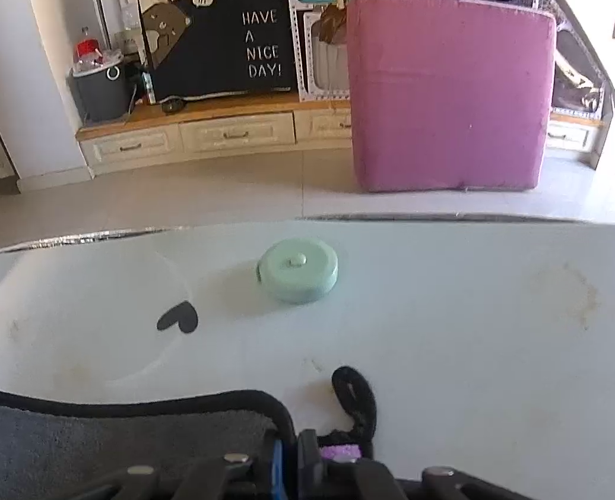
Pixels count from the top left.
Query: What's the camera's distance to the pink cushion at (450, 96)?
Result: 141.6 cm.
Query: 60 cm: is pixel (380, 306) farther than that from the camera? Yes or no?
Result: No.
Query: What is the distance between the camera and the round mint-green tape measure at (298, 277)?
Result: 27.1 cm.
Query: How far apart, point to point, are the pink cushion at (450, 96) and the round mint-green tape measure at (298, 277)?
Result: 136.8 cm.
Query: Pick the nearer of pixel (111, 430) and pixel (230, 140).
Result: Pixel (111, 430).
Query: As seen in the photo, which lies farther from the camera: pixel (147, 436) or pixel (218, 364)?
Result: Pixel (218, 364).
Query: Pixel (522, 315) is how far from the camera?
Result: 25.4 cm.
